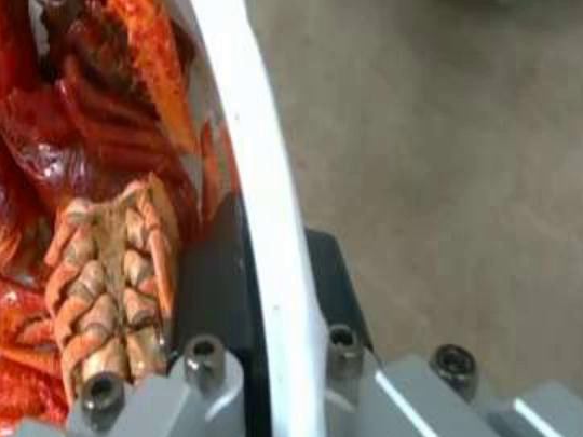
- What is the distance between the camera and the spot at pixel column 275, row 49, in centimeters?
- 89.0 cm
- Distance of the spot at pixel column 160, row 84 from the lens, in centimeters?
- 13.6 cm
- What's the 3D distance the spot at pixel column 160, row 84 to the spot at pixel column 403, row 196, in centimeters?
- 73.4 cm
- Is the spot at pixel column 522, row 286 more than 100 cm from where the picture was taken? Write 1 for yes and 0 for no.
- 0
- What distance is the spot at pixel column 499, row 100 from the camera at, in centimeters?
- 79.0 cm
